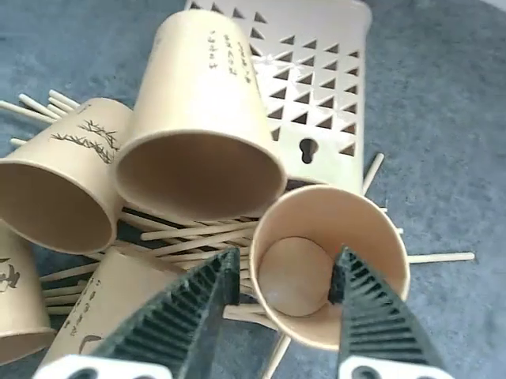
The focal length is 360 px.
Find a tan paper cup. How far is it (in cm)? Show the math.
Pixel: (60, 200)
Endpoints: (55, 250), (67, 115)
Size in pixels = √((67 - 55)² + (250 - 115)²) = 136 px
Physical size ≈ 8.2 cm
Depth = focal length × physical size / size in pixels = 360 × 8.2 / 136 = 21.7 cm
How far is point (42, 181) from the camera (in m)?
0.222
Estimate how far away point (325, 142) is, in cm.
21.2
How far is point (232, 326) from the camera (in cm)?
25.3
